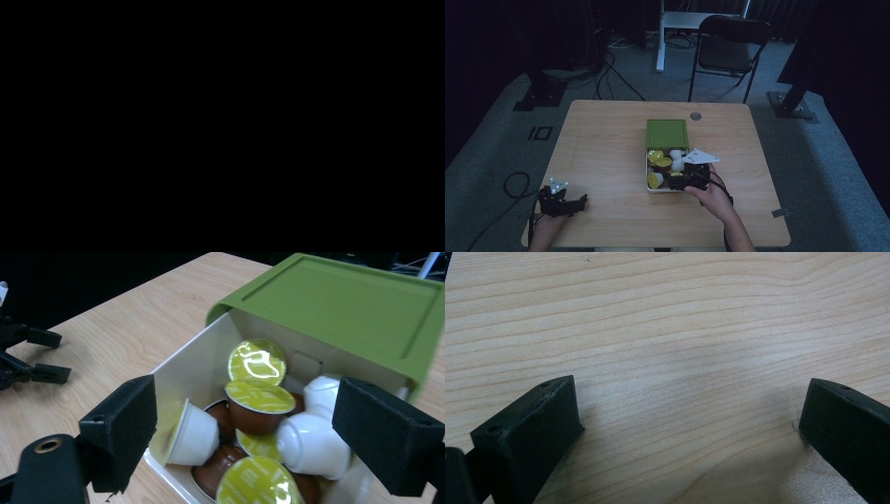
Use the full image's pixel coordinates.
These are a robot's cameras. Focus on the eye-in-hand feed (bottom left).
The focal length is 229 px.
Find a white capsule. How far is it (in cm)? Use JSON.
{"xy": [195, 436], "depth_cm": 15.7}
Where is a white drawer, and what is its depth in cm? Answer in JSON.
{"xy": [180, 370], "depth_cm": 17.6}
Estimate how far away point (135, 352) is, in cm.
34.5
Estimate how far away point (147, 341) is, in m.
0.361
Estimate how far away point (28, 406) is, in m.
0.290
